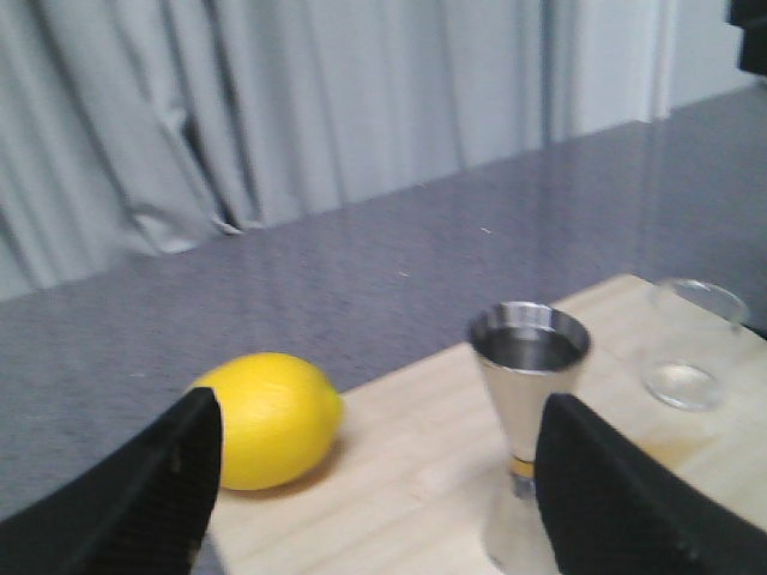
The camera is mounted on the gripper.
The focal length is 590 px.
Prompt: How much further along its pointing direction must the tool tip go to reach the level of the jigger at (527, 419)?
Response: Looks like 9.6 cm.

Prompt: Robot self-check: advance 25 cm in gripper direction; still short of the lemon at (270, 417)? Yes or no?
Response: no

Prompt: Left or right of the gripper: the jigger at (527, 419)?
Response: Going by the photo, right.

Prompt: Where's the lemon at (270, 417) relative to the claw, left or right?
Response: My answer: left.

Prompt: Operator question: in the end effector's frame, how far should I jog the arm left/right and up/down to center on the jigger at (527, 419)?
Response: Move 5.7 cm right and 6.6 cm down.

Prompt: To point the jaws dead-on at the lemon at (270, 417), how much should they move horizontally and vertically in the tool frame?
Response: You'd move 5.3 cm left and 9.9 cm down.

